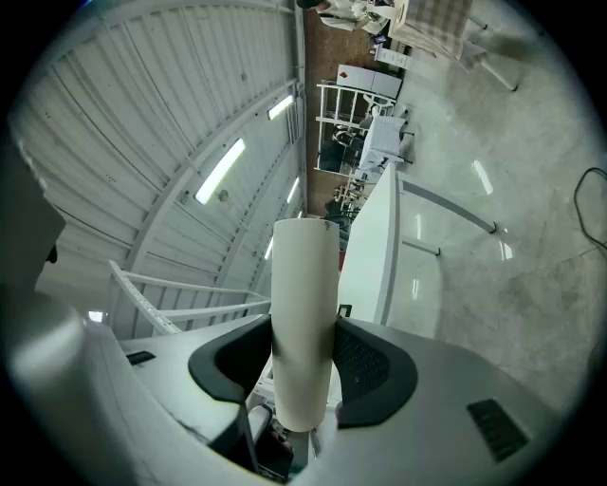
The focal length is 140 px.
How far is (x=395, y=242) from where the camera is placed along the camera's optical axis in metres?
0.396

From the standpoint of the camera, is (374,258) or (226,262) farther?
(226,262)

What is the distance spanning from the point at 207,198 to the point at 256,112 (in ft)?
7.143

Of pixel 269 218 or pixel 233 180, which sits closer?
pixel 233 180

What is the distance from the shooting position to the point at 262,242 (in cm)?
457.2

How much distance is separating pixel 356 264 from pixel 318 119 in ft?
14.360

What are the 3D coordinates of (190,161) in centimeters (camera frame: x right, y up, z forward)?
(-132.6, 94.3, 126.8)

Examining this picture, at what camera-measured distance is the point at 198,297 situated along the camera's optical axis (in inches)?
41.30

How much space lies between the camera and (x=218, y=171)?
1.618m

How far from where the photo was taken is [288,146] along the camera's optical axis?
13.137ft

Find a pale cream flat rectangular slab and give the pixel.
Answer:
[304, 304]

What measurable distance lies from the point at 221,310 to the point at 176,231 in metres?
1.609

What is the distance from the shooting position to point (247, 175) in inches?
109.68

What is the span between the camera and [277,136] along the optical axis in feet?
10.960

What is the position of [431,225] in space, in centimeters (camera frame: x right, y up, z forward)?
(115.9, 16.2, 105.7)

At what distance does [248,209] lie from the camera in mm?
3255

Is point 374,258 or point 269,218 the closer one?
point 374,258

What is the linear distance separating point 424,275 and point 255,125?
11.908ft
